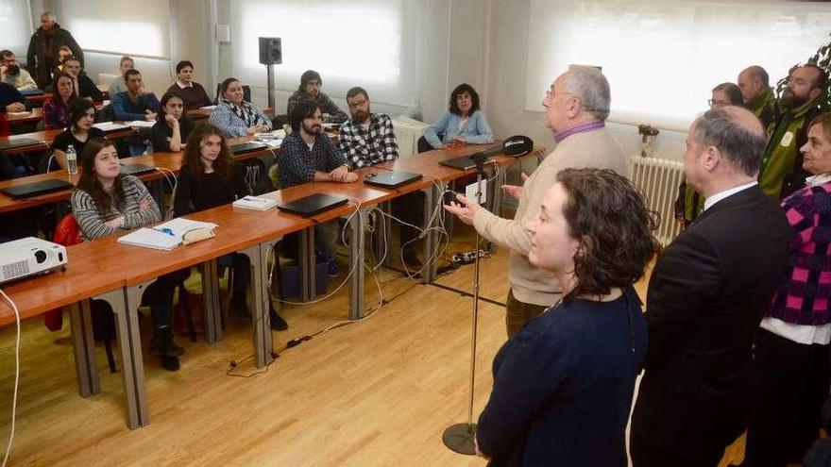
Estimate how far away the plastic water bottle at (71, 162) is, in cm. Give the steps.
Opposite edges: (70, 144), (72, 175)
Physical span: about 21.6 cm
Span in pixels = sqrt((72 - 70)^2 + (175 - 144)^2) = 31 px
Focal length: about 680 px
Depth = focal length * physical span / span in pixels = 680 * 21.6 / 31 = 473.8 cm
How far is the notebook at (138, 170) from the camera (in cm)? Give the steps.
Opposite edges: (121, 168), (156, 170)
Physical span: about 25.2 cm
Span in pixels = sqrt((156 - 121)^2 + (170 - 168)^2) = 35 px
Depth = focal length * physical span / span in pixels = 680 * 25.2 / 35 = 489.6 cm
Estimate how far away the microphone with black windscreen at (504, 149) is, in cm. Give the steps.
Opposite edges: (469, 156), (533, 148)
Physical span: about 28.5 cm
Span in pixels = sqrt((533 - 469)^2 + (156 - 148)^2) = 64 px
Depth = focal length * physical span / span in pixels = 680 * 28.5 / 64 = 302.8 cm
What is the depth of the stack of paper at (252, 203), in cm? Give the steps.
Opposite edges: (233, 201), (277, 205)
Physical span: about 25.9 cm
Span in pixels = sqrt((277 - 233)^2 + (205 - 201)^2) = 44 px
Depth = focal length * physical span / span in pixels = 680 * 25.9 / 44 = 400.3 cm
